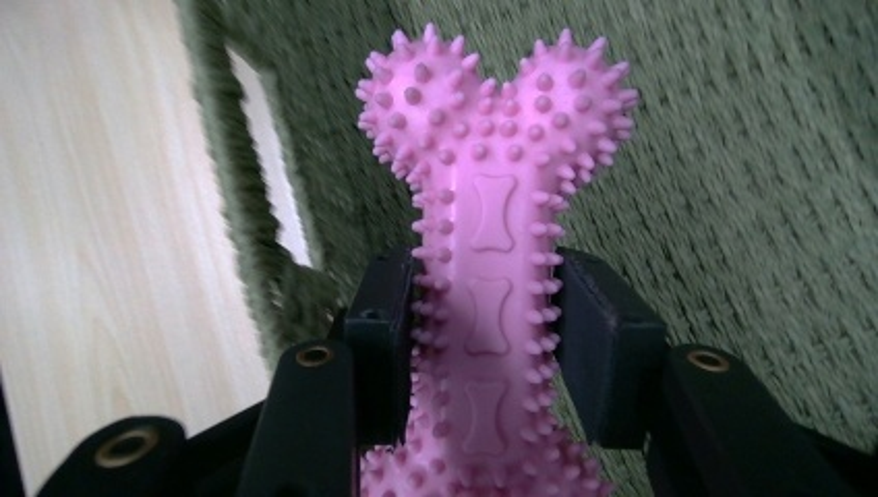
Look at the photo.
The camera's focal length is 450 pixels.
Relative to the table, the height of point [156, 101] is 0.0 inches.
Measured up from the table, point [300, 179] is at 2.9 inches.
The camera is 8.8 inches above the table.
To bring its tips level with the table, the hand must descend 4.4 inches.
